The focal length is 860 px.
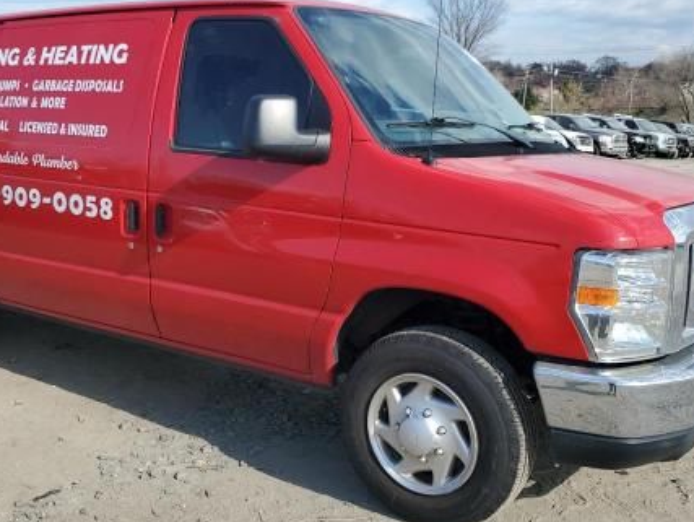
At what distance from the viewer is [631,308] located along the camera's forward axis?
3.13 m

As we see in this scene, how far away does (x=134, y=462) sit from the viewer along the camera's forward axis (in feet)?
13.6

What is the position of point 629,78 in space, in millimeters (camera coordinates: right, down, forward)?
(25787, -16615, 79998)

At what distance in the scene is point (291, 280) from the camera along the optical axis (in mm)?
3765

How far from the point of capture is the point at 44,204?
4.63 metres

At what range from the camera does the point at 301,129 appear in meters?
3.66

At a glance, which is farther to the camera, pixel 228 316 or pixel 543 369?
pixel 228 316

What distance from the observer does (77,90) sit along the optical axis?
14.8 ft

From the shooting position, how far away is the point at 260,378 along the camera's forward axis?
5.42 m

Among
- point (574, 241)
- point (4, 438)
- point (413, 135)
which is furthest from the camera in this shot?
point (4, 438)

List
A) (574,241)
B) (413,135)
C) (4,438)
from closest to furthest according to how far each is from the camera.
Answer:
(574,241) < (413,135) < (4,438)

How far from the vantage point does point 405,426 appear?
3.56 meters

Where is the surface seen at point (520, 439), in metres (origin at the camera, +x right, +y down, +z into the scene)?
(0.67, 0.69, 3.34)

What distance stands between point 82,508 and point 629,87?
8140 cm

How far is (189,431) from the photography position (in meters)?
4.54

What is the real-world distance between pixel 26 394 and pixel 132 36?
2241mm

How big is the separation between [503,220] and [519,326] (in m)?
0.40

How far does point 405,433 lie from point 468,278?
725mm

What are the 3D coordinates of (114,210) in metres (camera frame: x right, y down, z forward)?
(-1.18, -0.26, 4.30)

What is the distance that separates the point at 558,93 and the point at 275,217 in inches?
2719

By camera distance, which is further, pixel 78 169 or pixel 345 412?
pixel 78 169

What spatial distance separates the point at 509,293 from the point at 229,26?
187cm

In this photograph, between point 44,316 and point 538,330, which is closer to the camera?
point 538,330
